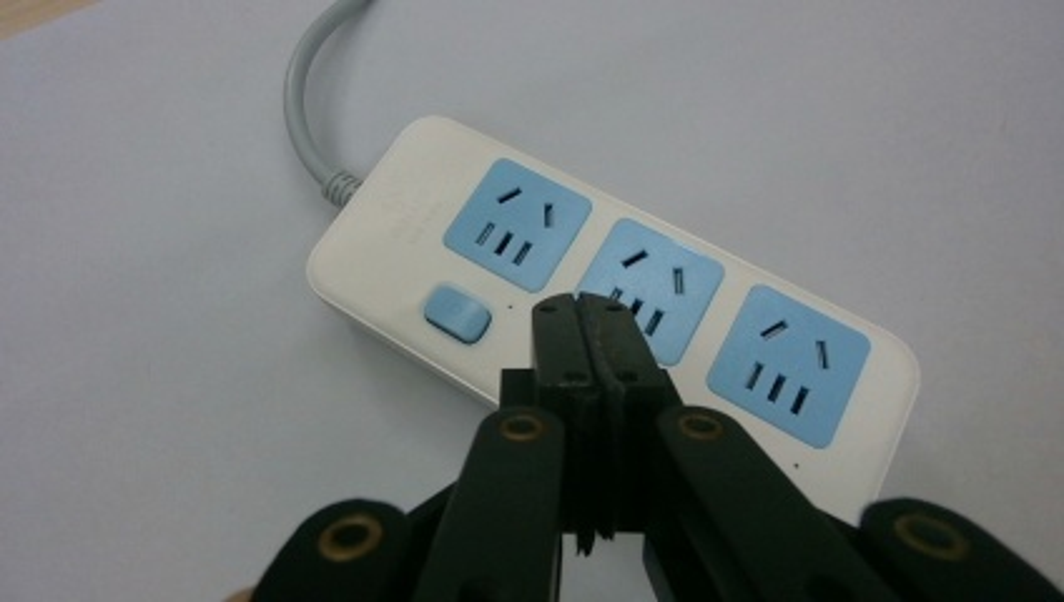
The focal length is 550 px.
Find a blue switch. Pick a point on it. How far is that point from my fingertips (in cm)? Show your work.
Where the fingertips would meet: at (578, 337), depth ≈ 11.4 cm
Blue switch: at (455, 312), depth ≈ 15.2 cm
Forward = object depth - fingertip depth = 15.2 - 11.4 = 3.8 cm
Right of the fingertips ≈ -3.1 cm
Down from the fingertips ≈ -0.4 cm
Straight-line distance = sqrt(forward^2 + right^2 + down^2) = sqrt(3.8^2 + (-3.1)^2 + (-0.4)^2) = 4.9 cm
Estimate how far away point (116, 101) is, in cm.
22.3
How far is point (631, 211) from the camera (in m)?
0.161
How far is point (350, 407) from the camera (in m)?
0.177
